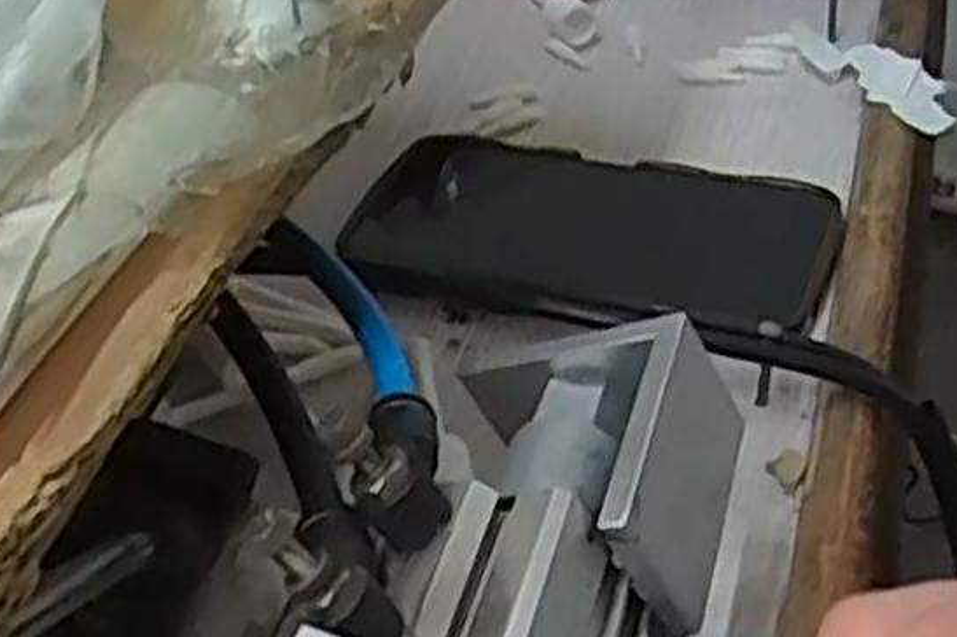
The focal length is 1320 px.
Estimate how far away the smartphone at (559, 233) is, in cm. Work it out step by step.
Edges: (357, 204), (831, 261)
True span parallel to the image plane ~ 17.0 cm
Span in the image = sqrt((831 - 357)**2 + (261 - 204)**2) = 477 px
Distance = focal length * true span / span in the image = 1320 * 17.0 / 477 = 47.0 cm
